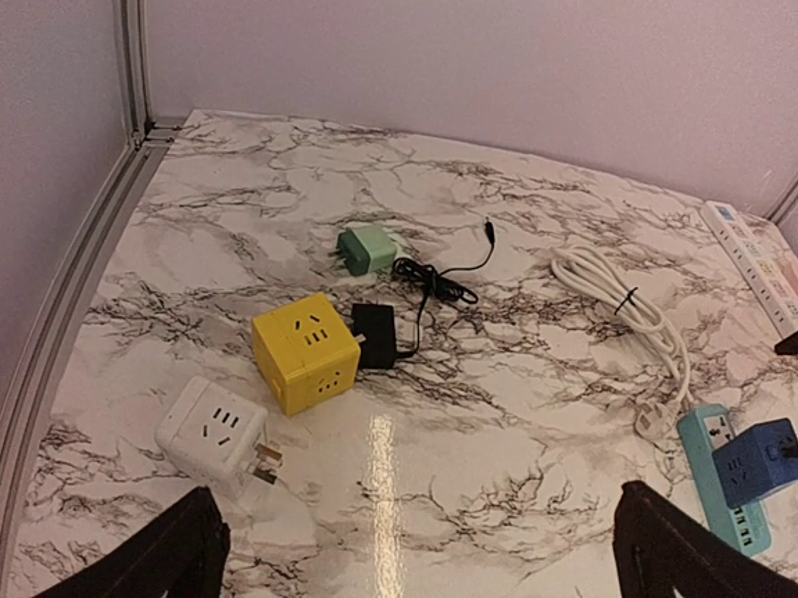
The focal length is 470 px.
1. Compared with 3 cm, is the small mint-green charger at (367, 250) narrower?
No
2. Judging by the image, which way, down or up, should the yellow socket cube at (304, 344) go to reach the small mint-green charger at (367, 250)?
up
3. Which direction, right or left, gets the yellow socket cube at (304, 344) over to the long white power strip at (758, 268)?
right
